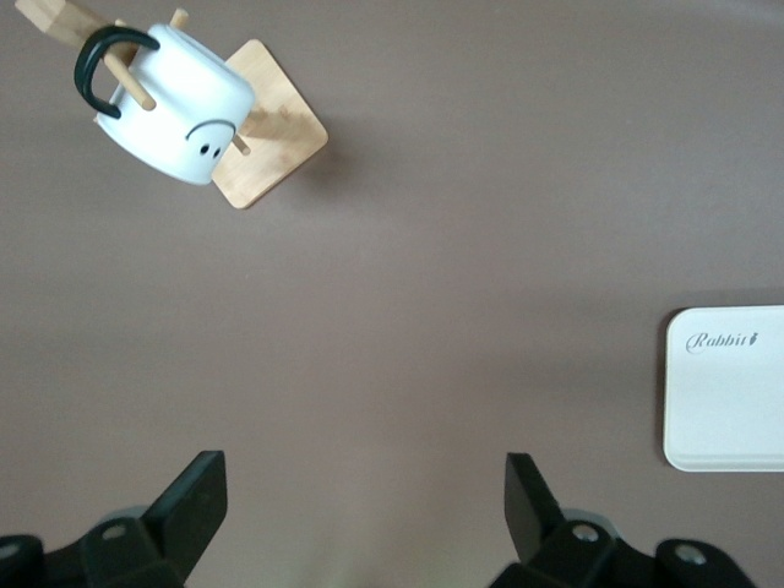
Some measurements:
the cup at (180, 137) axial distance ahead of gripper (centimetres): 19.8
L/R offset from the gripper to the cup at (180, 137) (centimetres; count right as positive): -14.9
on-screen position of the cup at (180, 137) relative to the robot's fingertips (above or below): above
